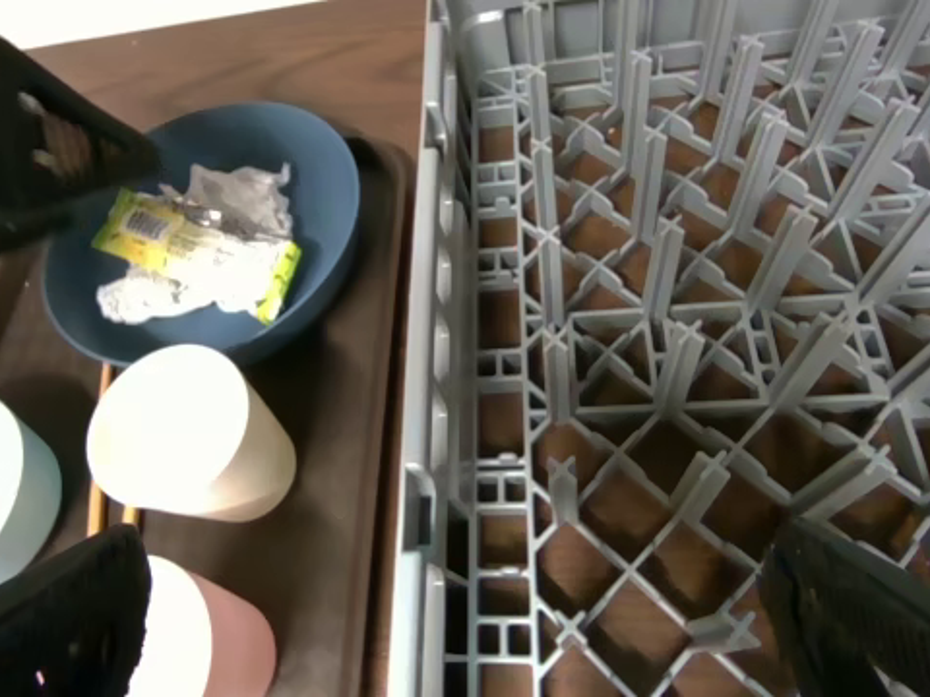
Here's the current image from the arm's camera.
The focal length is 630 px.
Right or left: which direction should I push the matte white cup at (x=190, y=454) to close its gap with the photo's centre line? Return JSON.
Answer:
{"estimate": "right"}
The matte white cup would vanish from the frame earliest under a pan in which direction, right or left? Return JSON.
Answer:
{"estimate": "right"}
